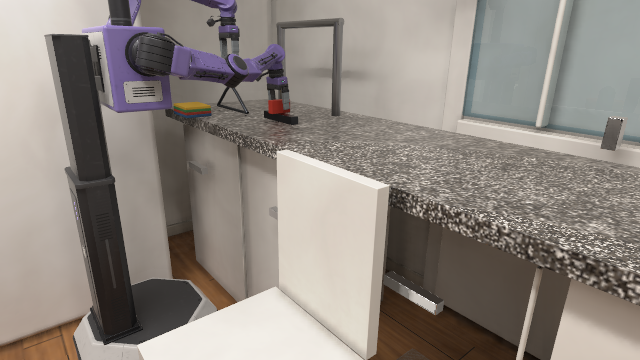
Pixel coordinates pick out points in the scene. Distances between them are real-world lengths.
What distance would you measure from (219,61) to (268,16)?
64.65 inches

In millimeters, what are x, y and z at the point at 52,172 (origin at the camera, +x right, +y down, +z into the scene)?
(-1107, -31, 1605)

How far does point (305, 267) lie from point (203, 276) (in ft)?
4.17

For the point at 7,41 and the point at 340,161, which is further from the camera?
the point at 7,41

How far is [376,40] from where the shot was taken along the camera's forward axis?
203.9cm

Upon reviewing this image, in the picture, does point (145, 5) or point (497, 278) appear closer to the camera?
point (497, 278)

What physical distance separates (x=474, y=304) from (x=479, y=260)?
22.9 cm

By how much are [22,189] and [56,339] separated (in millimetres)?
686

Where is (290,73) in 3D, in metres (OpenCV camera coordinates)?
(-0.204, -0.736, 2.679)

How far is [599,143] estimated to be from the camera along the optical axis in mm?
1311

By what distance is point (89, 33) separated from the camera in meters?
1.21

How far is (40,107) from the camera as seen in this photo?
152.3 centimetres

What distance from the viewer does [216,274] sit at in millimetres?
2143

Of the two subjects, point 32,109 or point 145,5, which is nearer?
point 32,109

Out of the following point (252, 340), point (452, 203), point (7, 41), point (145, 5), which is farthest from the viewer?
point (145, 5)

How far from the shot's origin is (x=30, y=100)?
149.7 centimetres

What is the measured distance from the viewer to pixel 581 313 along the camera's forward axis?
710 mm

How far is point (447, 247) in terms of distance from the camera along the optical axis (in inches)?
73.58

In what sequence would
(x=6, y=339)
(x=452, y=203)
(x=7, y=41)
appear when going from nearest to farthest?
(x=452, y=203), (x=7, y=41), (x=6, y=339)

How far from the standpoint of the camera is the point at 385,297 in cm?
204.3

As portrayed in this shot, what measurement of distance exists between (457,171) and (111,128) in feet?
4.79

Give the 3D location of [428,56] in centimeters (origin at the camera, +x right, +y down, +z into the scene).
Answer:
(50.9, -57.9, 181.7)

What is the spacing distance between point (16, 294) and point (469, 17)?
87.68 inches
